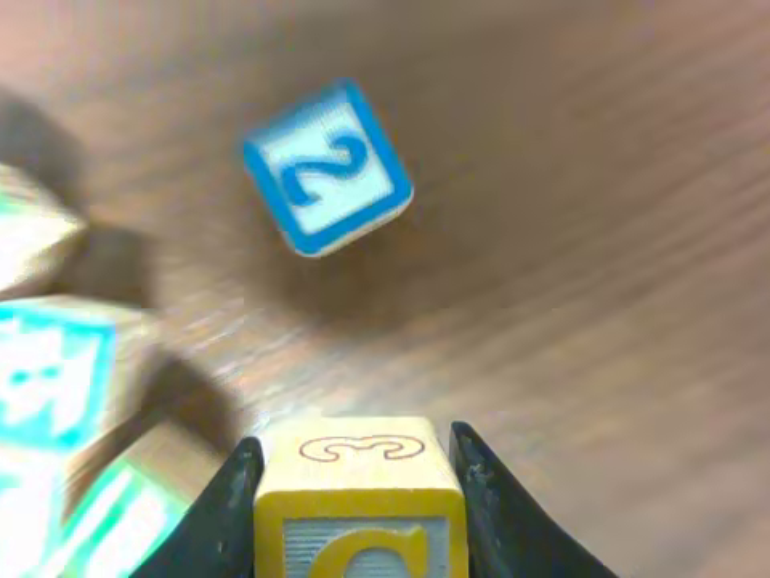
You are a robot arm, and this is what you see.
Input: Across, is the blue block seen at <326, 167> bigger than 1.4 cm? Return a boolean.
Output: true
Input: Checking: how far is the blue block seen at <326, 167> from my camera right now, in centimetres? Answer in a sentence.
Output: Relative to the camera, the blue block seen at <326, 167> sits at a depth of 11.6 cm.
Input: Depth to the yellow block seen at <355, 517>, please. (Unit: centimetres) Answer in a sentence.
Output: The yellow block seen at <355, 517> lies at roughly 7.3 cm from the camera.
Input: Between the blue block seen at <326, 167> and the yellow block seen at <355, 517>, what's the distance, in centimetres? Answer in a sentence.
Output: distance from the blue block seen at <326, 167> to the yellow block seen at <355, 517> is roughly 7.3 cm
